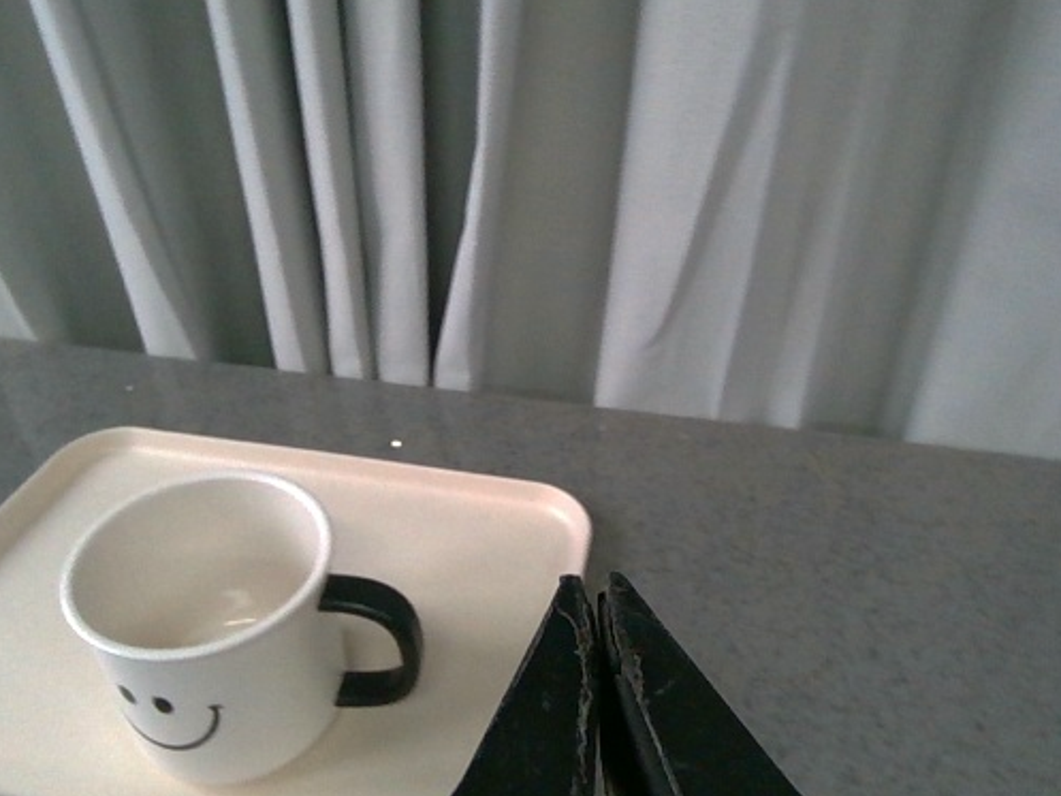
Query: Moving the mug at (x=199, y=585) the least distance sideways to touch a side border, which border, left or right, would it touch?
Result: Left
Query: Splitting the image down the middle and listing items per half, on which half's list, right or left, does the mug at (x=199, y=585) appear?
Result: Left
